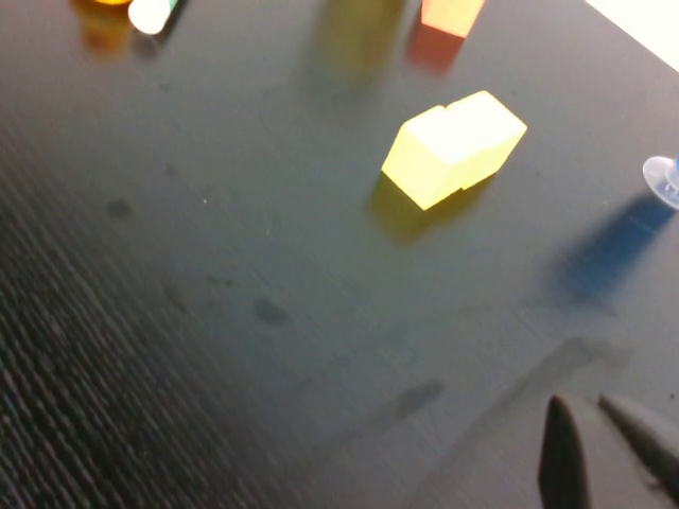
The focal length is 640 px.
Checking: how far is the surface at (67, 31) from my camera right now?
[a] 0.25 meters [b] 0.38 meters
b
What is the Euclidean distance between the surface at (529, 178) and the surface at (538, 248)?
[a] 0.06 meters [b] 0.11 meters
a
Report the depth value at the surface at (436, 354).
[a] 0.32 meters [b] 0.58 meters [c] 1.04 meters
a
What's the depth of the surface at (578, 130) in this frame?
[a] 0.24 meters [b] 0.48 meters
b
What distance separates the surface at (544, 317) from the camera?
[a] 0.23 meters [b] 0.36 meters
b
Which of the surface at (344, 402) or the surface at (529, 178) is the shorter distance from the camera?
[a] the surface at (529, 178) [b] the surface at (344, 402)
b
